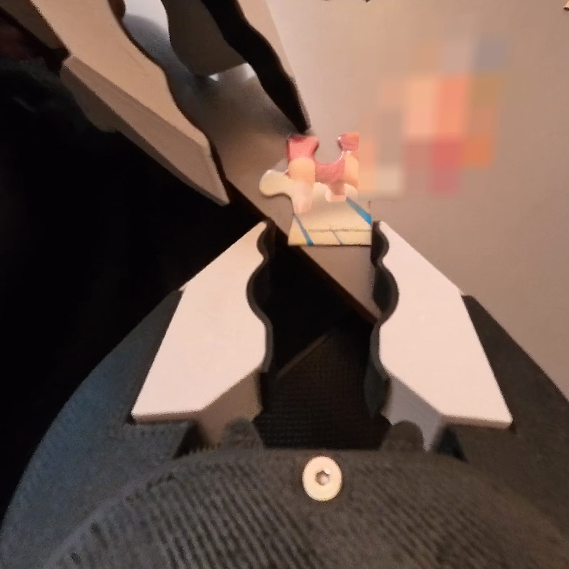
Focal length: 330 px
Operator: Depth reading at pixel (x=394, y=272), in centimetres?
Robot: 9.7
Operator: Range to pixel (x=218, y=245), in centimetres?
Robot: 21.6
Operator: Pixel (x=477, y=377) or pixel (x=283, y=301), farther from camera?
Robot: pixel (x=283, y=301)
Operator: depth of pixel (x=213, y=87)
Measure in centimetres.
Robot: 16.9
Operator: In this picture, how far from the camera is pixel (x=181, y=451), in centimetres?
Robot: 6.3
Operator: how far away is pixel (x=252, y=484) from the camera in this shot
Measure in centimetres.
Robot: 5.4
